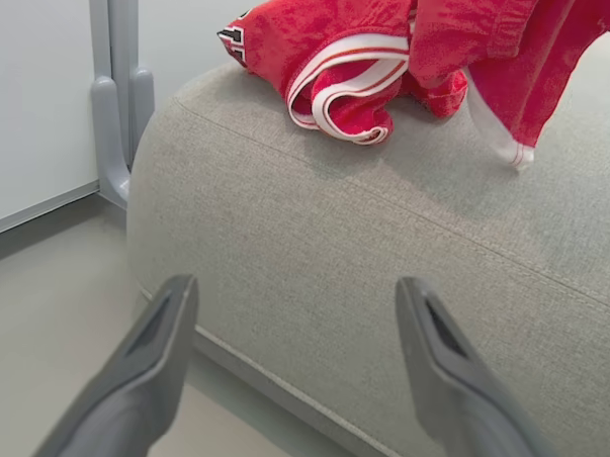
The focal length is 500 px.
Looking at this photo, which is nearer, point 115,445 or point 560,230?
point 115,445

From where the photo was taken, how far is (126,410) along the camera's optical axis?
0.072 metres

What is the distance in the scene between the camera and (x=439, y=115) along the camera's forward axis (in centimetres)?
43.7

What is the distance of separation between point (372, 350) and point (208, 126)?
0.239 meters

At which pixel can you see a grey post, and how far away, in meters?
(118,68), 0.710 meters

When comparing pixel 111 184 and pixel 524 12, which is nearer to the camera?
pixel 524 12

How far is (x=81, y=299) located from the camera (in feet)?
2.148

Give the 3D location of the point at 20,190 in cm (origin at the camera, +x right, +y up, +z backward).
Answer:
(-38.7, 5.3, -65.3)

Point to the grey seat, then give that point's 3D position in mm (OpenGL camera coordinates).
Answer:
[443, 251], at (100, -17, -359)

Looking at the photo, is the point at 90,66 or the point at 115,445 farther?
the point at 90,66

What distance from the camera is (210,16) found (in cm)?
82.3

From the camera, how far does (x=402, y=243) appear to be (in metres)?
0.367

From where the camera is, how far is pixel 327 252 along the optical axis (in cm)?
38.8

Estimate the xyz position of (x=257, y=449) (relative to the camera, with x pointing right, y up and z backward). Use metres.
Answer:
(-0.052, -0.247, -0.531)

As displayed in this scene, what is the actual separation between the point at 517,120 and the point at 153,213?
1.075 feet

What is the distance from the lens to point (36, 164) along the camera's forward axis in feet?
2.160

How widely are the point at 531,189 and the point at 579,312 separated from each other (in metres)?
0.101

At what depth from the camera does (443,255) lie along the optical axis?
1.176 feet

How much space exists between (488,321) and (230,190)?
22.8 cm
